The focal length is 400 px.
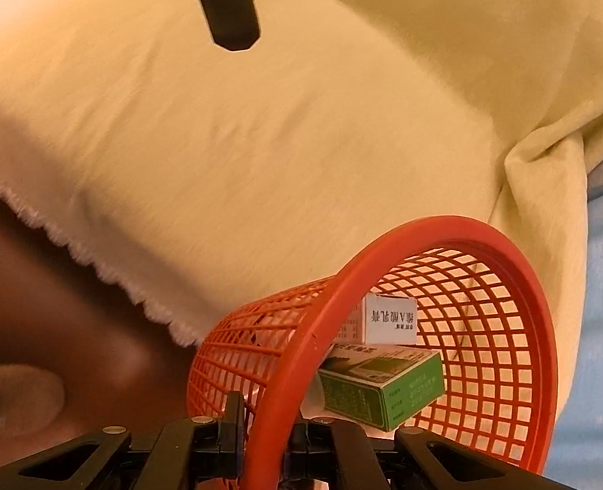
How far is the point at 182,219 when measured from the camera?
1.202 feet

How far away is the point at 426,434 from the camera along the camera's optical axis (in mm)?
83

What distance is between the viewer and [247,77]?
1.498 feet

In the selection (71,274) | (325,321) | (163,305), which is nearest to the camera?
(325,321)

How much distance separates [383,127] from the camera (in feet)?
1.733

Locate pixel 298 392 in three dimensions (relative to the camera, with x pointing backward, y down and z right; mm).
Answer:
(-95, 36, 0)

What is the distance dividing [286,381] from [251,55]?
1.552 ft

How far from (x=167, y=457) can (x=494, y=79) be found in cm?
68.2

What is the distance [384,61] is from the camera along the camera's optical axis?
0.587 metres

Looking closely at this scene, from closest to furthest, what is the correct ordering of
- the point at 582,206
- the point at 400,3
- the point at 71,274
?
the point at 582,206 < the point at 400,3 < the point at 71,274

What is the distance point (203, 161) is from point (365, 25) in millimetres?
408

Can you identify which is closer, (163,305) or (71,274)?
(163,305)

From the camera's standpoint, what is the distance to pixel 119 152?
1.176ft

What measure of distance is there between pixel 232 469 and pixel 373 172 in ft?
1.456

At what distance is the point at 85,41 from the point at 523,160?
2.147 ft

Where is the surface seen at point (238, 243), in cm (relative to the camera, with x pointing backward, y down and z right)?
(-38.3, -0.2, -6.0)

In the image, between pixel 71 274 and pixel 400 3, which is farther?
pixel 71 274

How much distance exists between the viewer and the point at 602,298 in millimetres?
457

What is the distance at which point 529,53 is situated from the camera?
0.498 meters

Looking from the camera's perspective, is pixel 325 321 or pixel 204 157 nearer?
pixel 325 321

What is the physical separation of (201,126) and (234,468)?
0.379 meters

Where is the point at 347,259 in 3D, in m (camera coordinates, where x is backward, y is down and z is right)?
(-0.430, 0.015, 0.049)

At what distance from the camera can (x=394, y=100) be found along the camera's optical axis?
56.2 centimetres
